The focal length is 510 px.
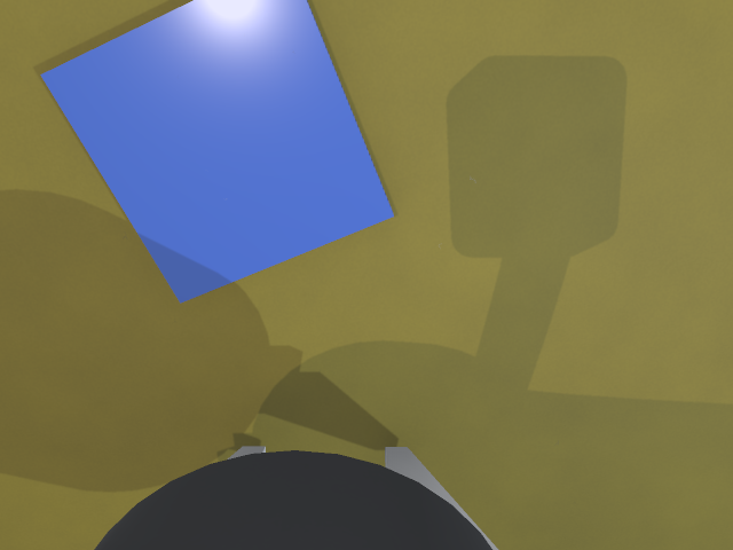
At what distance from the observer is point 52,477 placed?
17.2cm

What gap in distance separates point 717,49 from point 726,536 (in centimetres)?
17.4

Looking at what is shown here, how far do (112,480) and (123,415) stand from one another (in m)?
0.028

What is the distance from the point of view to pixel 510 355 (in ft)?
0.522

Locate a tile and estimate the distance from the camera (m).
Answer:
[223, 139], 0.126 m

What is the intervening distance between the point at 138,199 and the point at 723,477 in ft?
0.697

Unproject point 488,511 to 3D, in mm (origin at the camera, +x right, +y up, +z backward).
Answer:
(44, -85, -183)

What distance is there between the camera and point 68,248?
142 mm

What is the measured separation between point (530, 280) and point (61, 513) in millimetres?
179

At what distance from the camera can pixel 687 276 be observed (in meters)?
0.150

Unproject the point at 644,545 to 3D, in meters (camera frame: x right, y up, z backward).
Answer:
(0.105, -0.102, -0.191)

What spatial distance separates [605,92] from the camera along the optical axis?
0.130m

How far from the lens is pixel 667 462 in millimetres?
177

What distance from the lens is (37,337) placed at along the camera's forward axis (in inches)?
6.01

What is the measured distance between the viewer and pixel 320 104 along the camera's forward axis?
124mm
